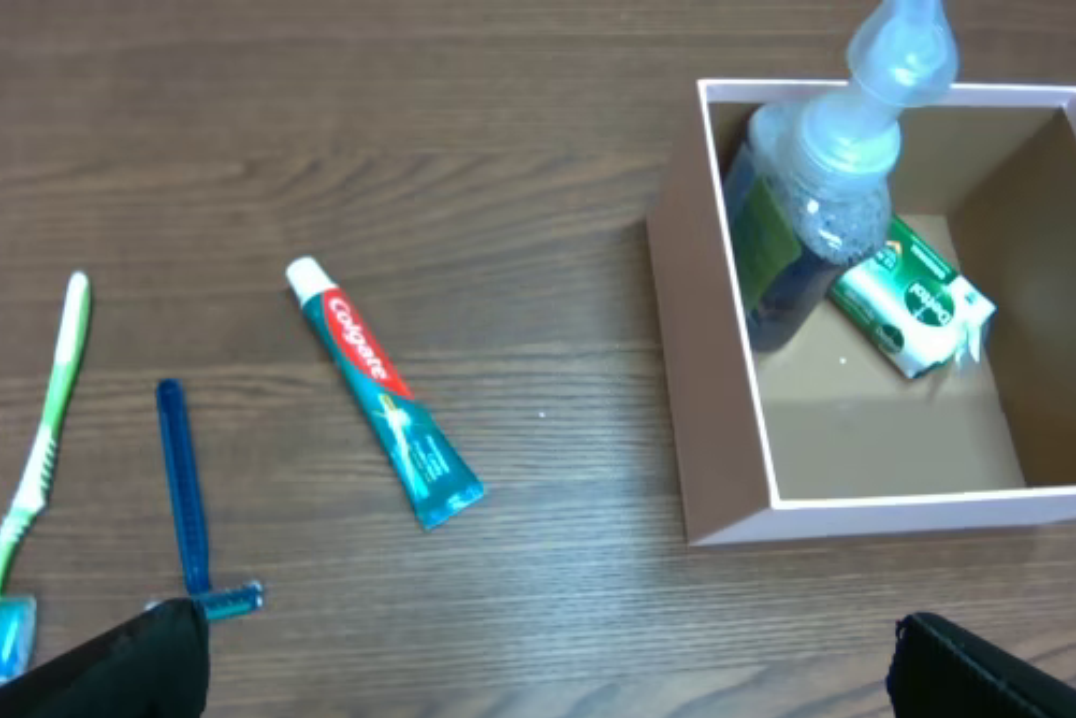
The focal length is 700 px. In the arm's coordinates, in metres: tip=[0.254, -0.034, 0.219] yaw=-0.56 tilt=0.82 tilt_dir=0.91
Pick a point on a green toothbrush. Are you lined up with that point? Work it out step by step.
Green toothbrush: pixel (28, 501)
Spot straight below the gripper: (494, 647)
Offset right in the image ≈ -0.208 m
Offset up in the image ≈ 0.057 m
Image right, in the arm's axes = (cos(yaw), sin(yaw)) = (cos(-0.56), sin(-0.56)) = (0.847, -0.531)
Image up, in the arm's axes = (-sin(yaw), cos(yaw)) = (0.531, 0.847)
Move = offset right * image right + offset up * image up = -0.208 * (0.847, -0.531) + 0.057 * (0.531, 0.847) = (-0.146, 0.159) m
Goal = tip + move = (0.254, -0.034) + (-0.146, 0.159) = (0.108, 0.125) m
Length of the move = sqrt((-0.146)^2 + 0.159^2) = 0.216 m
Lined up (within 0.02 m)? 0.216 >= 0.02, so no
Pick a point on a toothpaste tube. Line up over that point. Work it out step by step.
Toothpaste tube: pixel (445, 486)
Spot straight below the gripper: (494, 647)
Offset right in the image ≈ -0.025 m
Offset up in the image ≈ 0.068 m
Image right, in the arm's axes = (cos(yaw), sin(yaw)) = (cos(-0.56), sin(-0.56)) = (0.847, -0.531)
Image up, in the arm's axes = (-sin(yaw), cos(yaw)) = (0.531, 0.847)
Move = offset right * image right + offset up * image up = -0.025 * (0.847, -0.531) + 0.068 * (0.531, 0.847) = (0.015, 0.071) m
Goal = tip + move = (0.254, -0.034) + (0.015, 0.071) = (0.269, 0.037) m
Length of the move = sqrt(0.015^2 + 0.071^2) = 0.073 m
Lined up to begin with (within 0.02 m)? 0.073 >= 0.02, so no
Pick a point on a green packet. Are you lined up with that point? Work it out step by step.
Green packet: pixel (903, 293)
Spot straight below the gripper: (494, 647)
Offset right in the image ≈ 0.199 m
Offset up in the image ≈ 0.168 m
Image right, in the arm's axes = (cos(yaw), sin(yaw)) = (cos(-0.56), sin(-0.56)) = (0.847, -0.531)
Image up, in the arm's axes = (-sin(yaw), cos(yaw)) = (0.531, 0.847)
Move = offset right * image right + offset up * image up = 0.199 * (0.847, -0.531) + 0.168 * (0.531, 0.847) = (0.258, 0.037) m
Goal = tip + move = (0.254, -0.034) + (0.258, 0.037) = (0.512, 0.003) m
Length of the move = sqrt(0.258^2 + 0.037^2) = 0.261 m
Lined up (within 0.02 m)? 0.261 >= 0.02, so no
